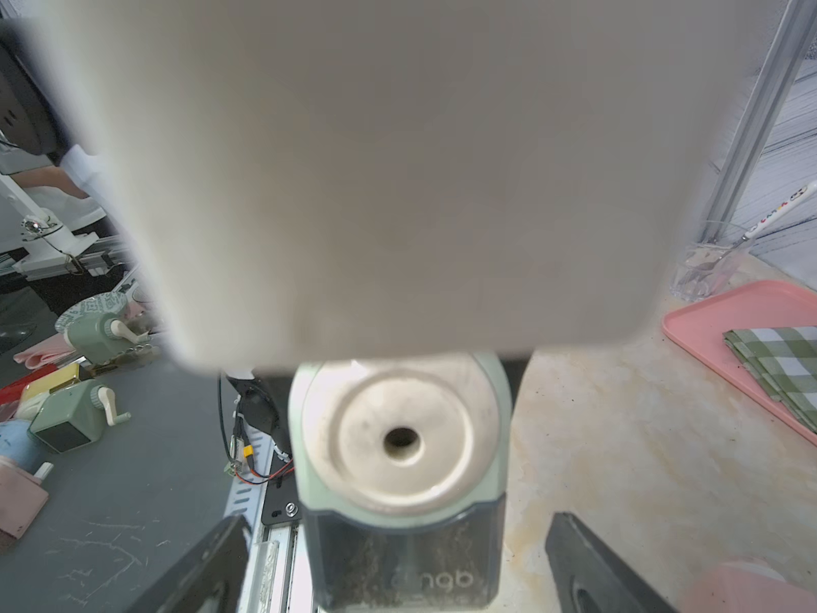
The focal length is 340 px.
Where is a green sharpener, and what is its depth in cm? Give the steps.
Pixel: (72, 420)
Edge pixels: (58, 390), (92, 442)
Span in pixels = sqrt((92 - 58)^2 + (442 - 390)^2) = 62 px
Physical span: about 8.3 cm
Distance = focal length * physical span / span in pixels = 340 * 8.3 / 62 = 45.5 cm
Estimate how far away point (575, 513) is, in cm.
33.0
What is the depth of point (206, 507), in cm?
38.7
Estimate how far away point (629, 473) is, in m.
0.349
